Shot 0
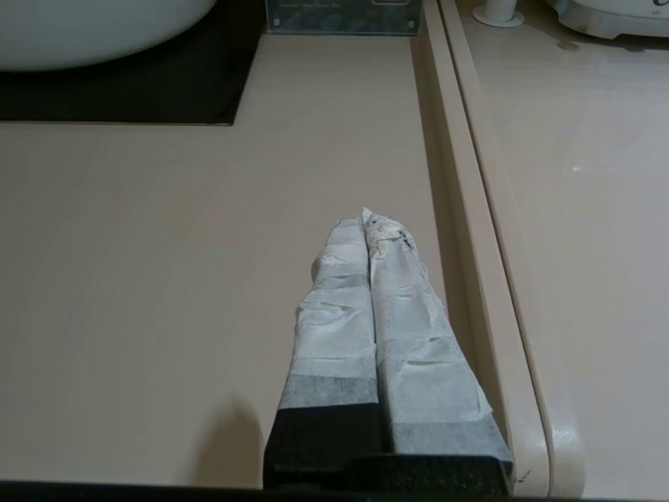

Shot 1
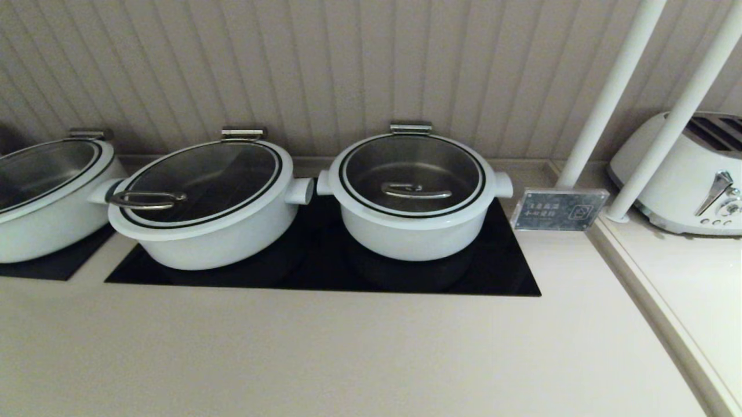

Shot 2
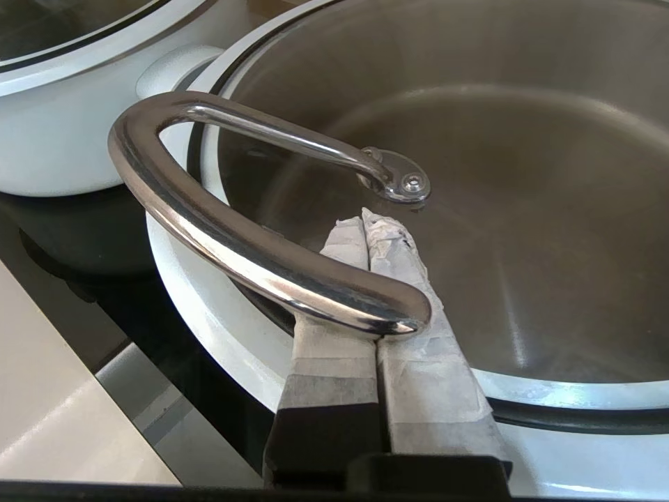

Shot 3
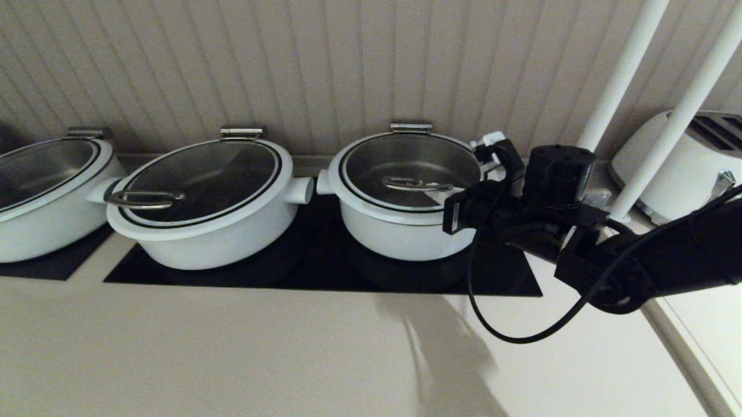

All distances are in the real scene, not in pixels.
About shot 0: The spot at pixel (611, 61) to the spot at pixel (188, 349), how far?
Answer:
I get 44.1 centimetres.
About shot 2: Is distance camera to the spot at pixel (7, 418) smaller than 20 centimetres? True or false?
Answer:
false
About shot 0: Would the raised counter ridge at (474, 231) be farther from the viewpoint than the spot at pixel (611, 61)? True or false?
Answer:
false
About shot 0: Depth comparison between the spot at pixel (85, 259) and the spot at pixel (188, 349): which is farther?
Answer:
That would be the spot at pixel (85, 259).
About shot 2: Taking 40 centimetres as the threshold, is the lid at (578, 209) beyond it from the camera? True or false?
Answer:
false
